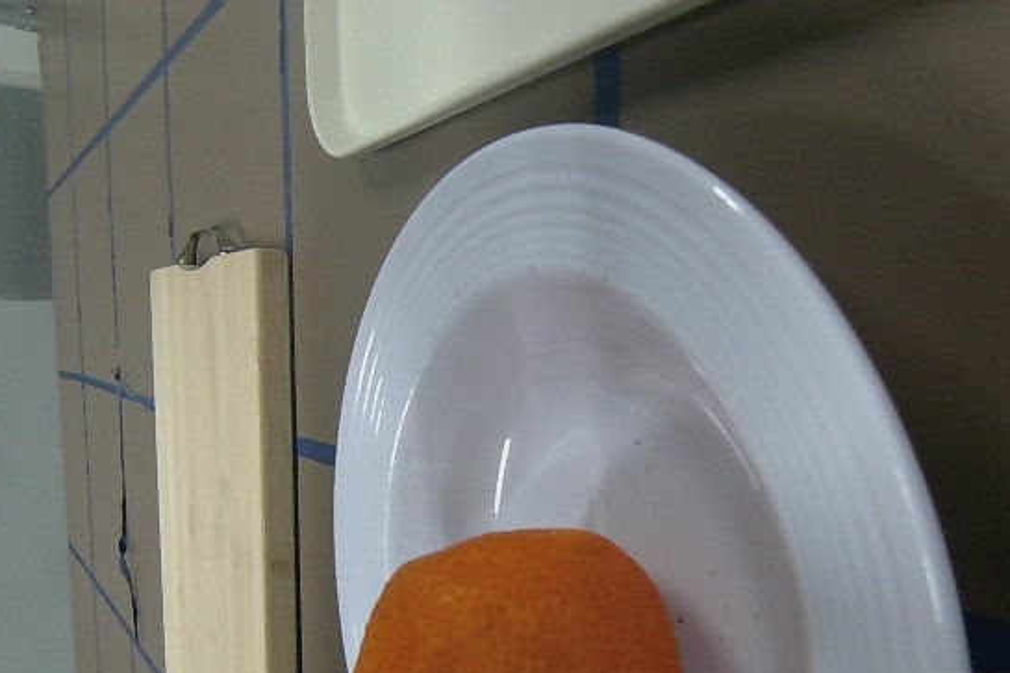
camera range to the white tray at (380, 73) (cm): 30.6
